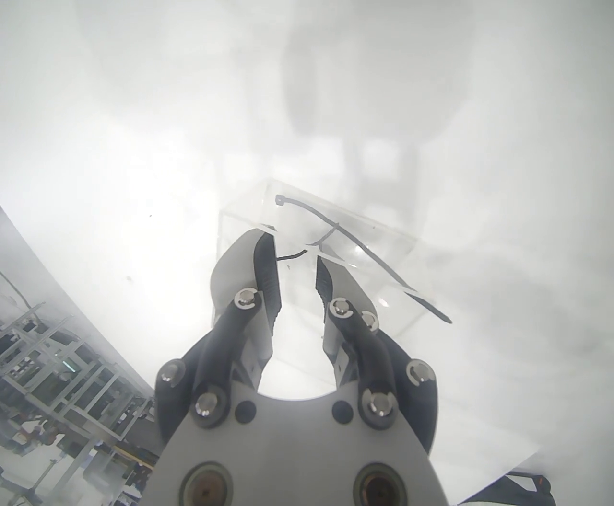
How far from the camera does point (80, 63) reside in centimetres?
11.9

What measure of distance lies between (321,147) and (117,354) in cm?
355.6

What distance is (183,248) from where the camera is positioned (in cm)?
18.3

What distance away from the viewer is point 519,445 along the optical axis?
0.662 ft

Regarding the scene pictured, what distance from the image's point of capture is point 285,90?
0.102 metres

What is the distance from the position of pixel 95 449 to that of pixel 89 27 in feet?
14.771

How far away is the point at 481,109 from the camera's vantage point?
0.084 m

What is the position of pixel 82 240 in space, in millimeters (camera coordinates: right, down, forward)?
(-220, -13, 223)

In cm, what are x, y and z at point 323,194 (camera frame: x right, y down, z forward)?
(1.4, -3.1, 12.4)

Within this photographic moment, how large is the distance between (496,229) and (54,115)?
11.14 inches

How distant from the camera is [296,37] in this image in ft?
0.292

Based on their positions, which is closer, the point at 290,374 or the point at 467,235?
the point at 467,235

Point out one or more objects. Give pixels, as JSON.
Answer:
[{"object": "black zip tie", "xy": [312, 212]}, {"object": "clear box", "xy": [379, 235]}]

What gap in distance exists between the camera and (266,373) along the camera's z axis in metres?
0.266

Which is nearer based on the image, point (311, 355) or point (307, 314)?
point (307, 314)

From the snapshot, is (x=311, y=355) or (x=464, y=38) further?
(x=311, y=355)

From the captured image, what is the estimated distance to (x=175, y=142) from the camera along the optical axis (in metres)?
0.132

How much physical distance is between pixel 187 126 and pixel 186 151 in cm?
1.4
